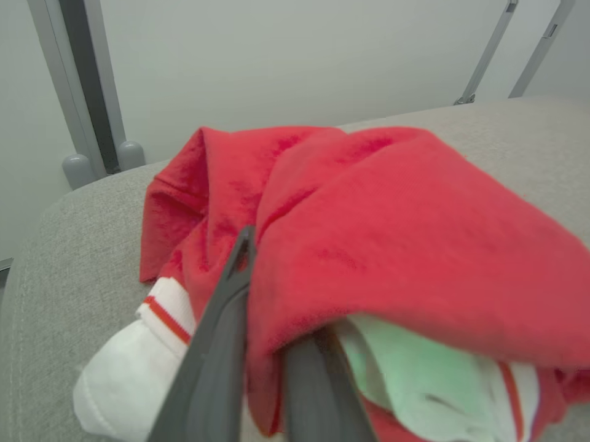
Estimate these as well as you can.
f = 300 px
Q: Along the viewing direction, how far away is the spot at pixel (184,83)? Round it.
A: 0.47 meters
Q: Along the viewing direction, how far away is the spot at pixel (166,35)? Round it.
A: 0.41 meters
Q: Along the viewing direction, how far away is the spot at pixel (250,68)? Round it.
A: 0.52 meters
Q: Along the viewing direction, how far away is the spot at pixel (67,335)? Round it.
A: 0.14 meters
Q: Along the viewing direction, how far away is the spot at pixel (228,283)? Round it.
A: 0.08 meters
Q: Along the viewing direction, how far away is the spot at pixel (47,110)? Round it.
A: 0.37 meters
